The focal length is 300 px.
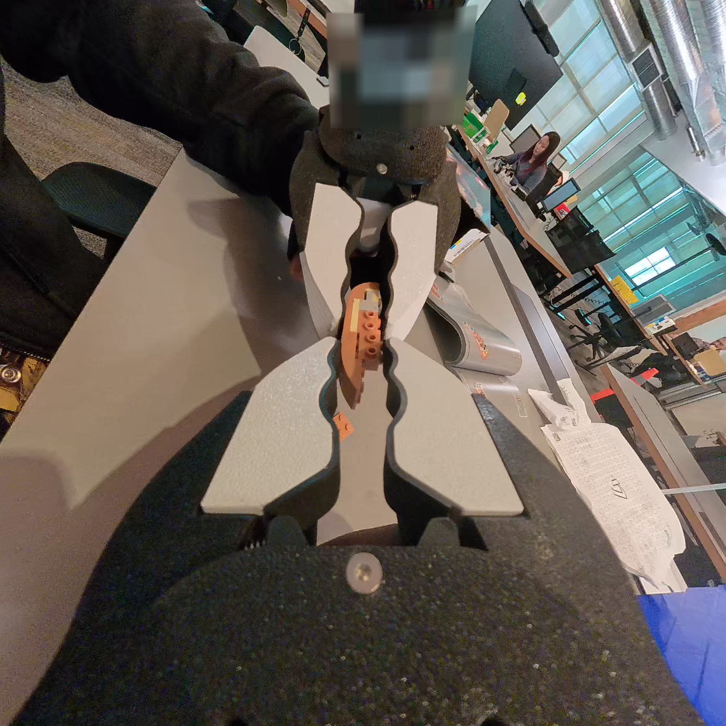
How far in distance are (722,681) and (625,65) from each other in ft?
25.303

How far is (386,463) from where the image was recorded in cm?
7.9

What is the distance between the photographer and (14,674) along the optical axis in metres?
0.096

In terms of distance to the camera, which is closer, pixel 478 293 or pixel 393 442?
pixel 393 442

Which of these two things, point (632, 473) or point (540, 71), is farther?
point (540, 71)

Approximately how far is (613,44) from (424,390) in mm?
7653

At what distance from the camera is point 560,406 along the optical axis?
43.8cm

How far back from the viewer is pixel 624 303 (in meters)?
3.645

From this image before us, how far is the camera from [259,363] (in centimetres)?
20.3

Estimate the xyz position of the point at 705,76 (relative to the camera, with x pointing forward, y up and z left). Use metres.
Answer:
(3.966, 3.734, -4.453)

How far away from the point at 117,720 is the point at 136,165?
175.4cm

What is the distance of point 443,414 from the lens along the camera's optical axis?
8.7 centimetres

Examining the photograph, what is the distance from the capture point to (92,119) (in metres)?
1.249

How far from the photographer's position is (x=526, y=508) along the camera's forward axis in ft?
0.209

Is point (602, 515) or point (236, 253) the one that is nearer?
point (236, 253)

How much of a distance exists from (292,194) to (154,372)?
4.69 inches

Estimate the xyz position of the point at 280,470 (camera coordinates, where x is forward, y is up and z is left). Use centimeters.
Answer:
(7.0, -2.5, 1.9)
